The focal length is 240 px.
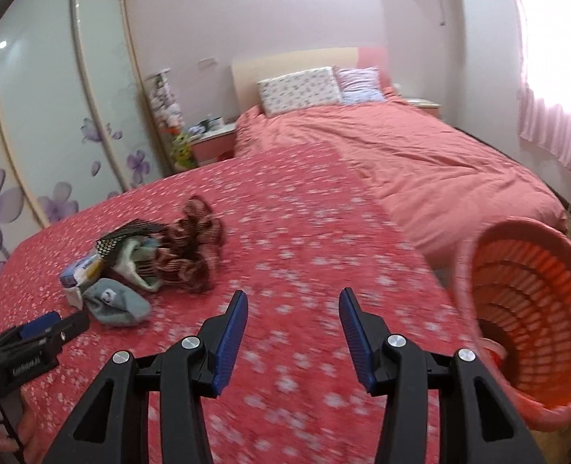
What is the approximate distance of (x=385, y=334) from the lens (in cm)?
7.6

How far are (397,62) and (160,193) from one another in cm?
246.7

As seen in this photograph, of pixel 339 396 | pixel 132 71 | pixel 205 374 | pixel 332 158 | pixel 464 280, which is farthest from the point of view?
pixel 132 71

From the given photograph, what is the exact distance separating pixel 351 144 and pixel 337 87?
1012mm

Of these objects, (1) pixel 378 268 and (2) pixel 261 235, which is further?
(2) pixel 261 235

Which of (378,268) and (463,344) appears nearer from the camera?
(463,344)

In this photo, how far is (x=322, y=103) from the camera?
172.7cm

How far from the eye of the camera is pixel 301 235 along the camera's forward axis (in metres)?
0.254

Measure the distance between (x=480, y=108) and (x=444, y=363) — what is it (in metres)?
2.917

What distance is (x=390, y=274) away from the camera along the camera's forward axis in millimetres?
192

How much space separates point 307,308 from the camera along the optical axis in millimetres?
182

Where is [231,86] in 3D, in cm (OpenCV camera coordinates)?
(-48.0, -126.5, 182.2)

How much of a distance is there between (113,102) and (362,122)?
5.680 feet

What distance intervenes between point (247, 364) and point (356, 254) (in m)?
0.134

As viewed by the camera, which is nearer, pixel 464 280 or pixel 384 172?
pixel 464 280

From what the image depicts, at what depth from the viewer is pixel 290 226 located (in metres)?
0.268

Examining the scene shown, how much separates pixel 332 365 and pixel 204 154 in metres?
1.972

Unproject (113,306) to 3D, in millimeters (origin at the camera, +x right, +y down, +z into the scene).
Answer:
(-170, 71, 189)

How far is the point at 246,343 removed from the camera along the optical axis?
0.166 metres

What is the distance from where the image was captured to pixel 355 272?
0.201 metres

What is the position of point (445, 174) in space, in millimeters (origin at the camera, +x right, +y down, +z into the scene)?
(587, -217, 747)

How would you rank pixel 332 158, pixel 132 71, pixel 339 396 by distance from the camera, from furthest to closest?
pixel 132 71
pixel 332 158
pixel 339 396

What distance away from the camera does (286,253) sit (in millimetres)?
235
